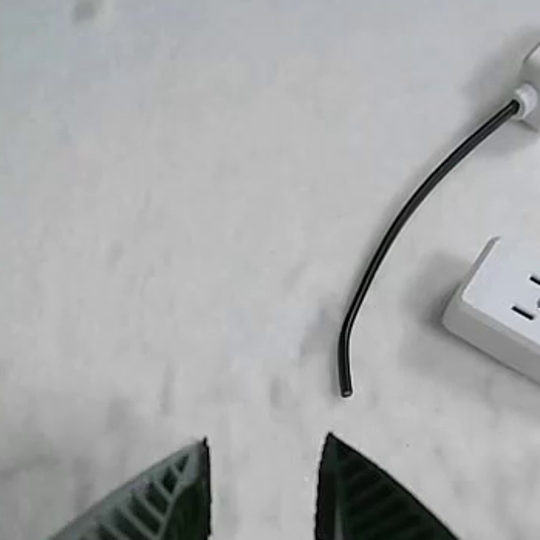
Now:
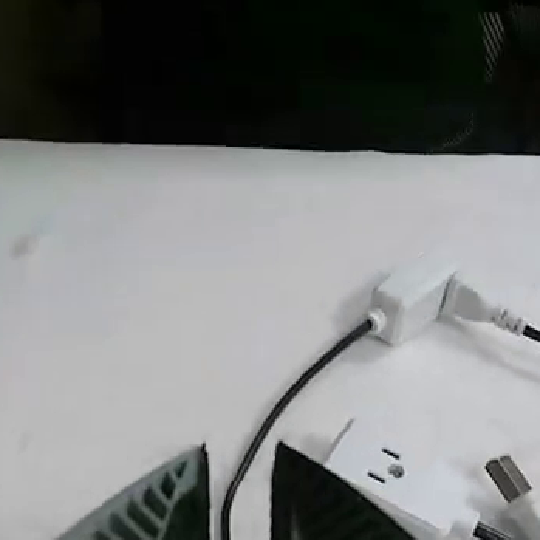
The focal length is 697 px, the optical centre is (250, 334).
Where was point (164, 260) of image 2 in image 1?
[254, 21]
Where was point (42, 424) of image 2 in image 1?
[129, 241]
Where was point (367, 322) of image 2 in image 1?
[512, 103]
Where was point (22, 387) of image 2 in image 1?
[102, 195]
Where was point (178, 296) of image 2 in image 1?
[273, 71]
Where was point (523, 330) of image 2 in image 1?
out of view
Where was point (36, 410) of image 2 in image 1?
[121, 224]
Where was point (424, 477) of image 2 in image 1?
out of view
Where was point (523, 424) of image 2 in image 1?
out of view
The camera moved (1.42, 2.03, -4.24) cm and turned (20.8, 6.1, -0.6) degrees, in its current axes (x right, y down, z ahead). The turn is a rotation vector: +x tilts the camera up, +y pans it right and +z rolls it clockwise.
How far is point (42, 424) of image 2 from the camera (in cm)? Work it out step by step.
In image 1: (129, 241)
Lens distortion: small
Without the rotation = (129, 241) rotated by (-20.8, -6.1, 0.6) degrees = (47, 497)
Disparity in y = 497 − 424 = 73 px
Pixels from centre = 497 − 334 = 163 px
Depth = (focal length × move down − pixels from centre × move ahead) / disparity = (697 × 2.03 − 163 × (-4.24)) / 73 = (1414.91 − (-691.12)) / 73 = 2106.03 / 73 = 28.8 cm
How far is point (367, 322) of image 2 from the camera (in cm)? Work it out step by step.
In image 1: (512, 103)
Lens distortion: small
Without the rotation = (512, 103) rotated by (-20.8, -6.1, 0.6) degrees = (420, 369)
Disparity in x = 420 − 367 = 53 px
Pixels from centre = 420 − 250 = 170 px
Depth = (focal length × move right − pixels from centre × move ahead) / disparity = (697 × 1.42 − 170 × (-4.24)) / 53 = (989.74 − (-720.8)) / 53 = 1710.54 / 53 = 32.3 cm
